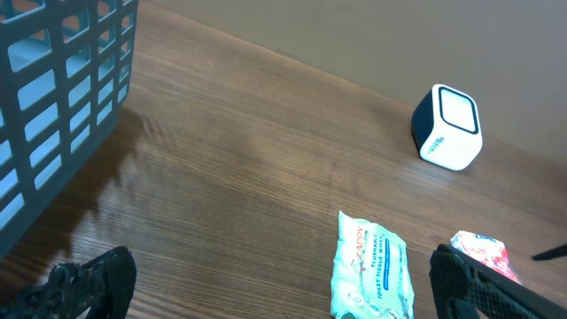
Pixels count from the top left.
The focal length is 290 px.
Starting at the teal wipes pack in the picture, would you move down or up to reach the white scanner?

up

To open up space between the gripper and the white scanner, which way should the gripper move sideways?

left

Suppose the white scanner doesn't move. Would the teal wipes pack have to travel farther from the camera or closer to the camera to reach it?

farther

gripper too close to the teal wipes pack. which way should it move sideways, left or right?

left

